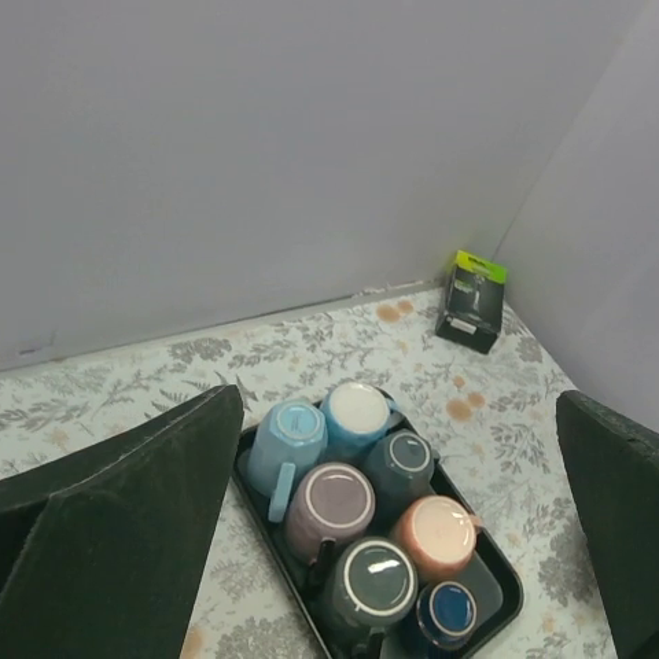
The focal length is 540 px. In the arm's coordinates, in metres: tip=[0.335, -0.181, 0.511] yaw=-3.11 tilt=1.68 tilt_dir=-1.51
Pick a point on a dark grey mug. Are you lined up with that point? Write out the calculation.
Dark grey mug: at (368, 593)
Going straight down, the gripper lands: below the picture
Offset right in the picture ≈ 0.108 m
Offset up in the picture ≈ 0.099 m
Picture right, in the arm's axes = (cos(yaw), sin(yaw)) = (cos(-3.11), sin(-3.11)) = (-1.000, -0.032)
Picture up, in the arm's axes = (-sin(yaw), cos(yaw)) = (0.032, -1.000)
Move = offset right × picture right + offset up × picture up = 0.108 × (-1.000, -0.032) + 0.099 × (0.032, -1.000) = (-0.105, -0.102) m
Target = tip + move = (0.335, -0.181) + (-0.105, -0.102) = (0.230, -0.283) m
Length of the move = √((-0.105)² + (-0.102)²) = 0.146 m
Lined up (within 0.02 m)? 0.146 ≥ 0.02, so no
